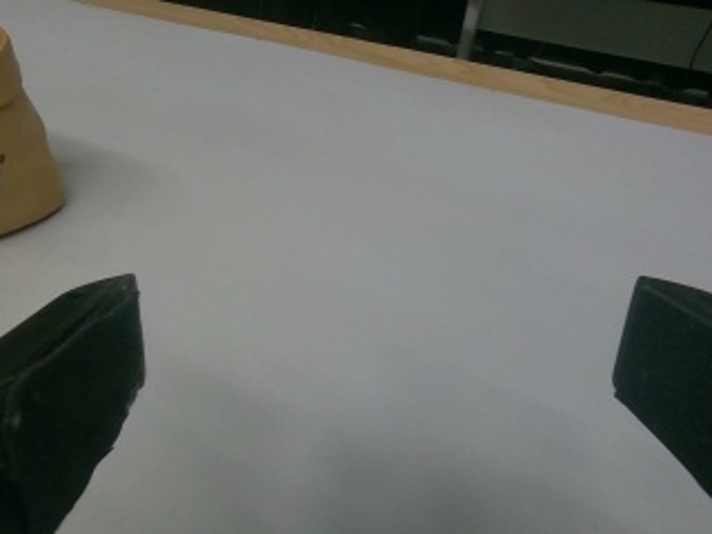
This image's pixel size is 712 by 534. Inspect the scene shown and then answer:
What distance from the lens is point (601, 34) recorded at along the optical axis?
1493 mm

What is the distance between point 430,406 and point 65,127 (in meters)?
0.274

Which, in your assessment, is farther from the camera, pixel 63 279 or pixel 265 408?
pixel 63 279

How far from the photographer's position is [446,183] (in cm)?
27.4

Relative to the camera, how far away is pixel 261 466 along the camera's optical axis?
0.153 metres

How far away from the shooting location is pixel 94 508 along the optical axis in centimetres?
14.0

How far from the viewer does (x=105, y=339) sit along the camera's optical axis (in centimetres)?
6.9

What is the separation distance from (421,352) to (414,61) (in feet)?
1.107

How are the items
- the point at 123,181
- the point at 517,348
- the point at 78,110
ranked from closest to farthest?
the point at 517,348 → the point at 123,181 → the point at 78,110

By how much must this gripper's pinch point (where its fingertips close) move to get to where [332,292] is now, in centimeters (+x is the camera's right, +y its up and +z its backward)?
(-1.3, -0.5, -9.6)

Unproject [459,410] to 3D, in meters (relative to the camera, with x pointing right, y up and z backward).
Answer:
(0.036, -0.051, -0.174)

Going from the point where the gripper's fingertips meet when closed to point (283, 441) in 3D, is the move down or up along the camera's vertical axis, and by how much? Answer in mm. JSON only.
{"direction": "down", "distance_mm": 52}

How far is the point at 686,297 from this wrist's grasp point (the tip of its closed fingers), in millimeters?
60

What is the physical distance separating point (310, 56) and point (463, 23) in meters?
1.379

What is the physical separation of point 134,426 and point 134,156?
0.171 metres

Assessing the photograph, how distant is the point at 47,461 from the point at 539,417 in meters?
0.158

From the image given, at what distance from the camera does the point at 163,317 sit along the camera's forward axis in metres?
0.192

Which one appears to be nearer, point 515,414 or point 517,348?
point 515,414

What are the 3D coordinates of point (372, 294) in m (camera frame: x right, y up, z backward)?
(0.007, -0.012, -0.210)

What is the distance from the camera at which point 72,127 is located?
290 mm

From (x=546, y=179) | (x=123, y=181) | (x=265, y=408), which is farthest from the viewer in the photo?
(x=546, y=179)

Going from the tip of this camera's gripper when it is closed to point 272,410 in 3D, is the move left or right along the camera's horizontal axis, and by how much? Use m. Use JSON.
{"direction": "left", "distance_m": 0.032}

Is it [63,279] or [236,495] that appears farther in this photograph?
[63,279]

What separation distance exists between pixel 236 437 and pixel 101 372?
0.328 feet

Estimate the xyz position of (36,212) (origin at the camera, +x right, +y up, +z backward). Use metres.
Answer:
(-0.151, 0.026, -0.220)

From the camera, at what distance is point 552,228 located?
0.251 metres

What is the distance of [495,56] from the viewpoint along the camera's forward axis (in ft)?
6.297
